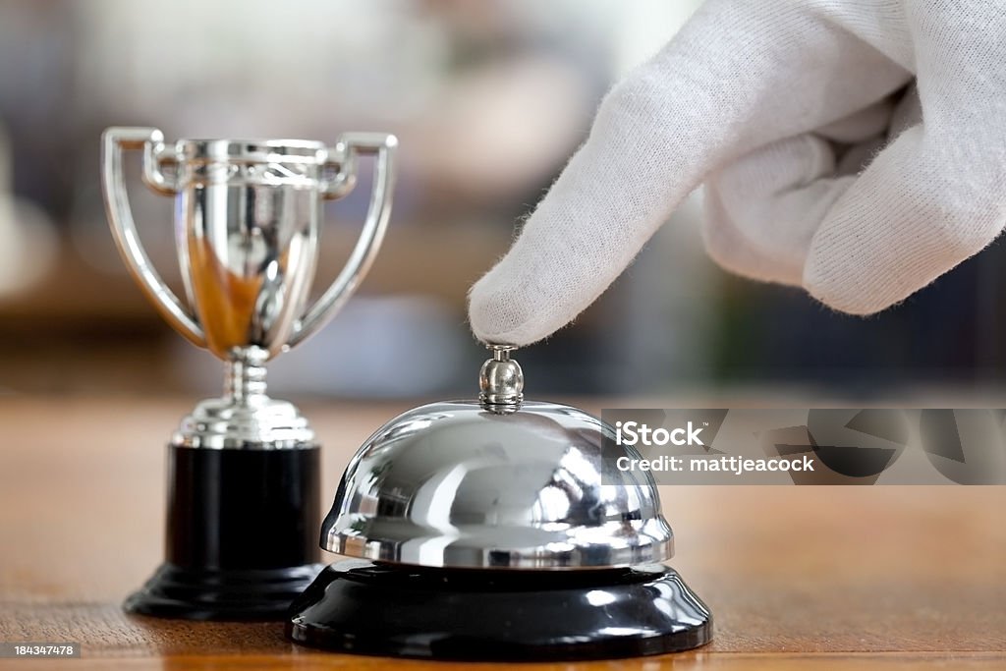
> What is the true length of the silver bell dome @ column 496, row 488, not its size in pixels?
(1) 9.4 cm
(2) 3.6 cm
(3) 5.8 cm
3
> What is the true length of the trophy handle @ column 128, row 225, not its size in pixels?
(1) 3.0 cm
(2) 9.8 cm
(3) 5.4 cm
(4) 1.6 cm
3
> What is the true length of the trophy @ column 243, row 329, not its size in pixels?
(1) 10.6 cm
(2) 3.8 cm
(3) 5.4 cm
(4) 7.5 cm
1
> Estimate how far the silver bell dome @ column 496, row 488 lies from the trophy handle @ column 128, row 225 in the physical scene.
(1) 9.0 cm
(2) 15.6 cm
2
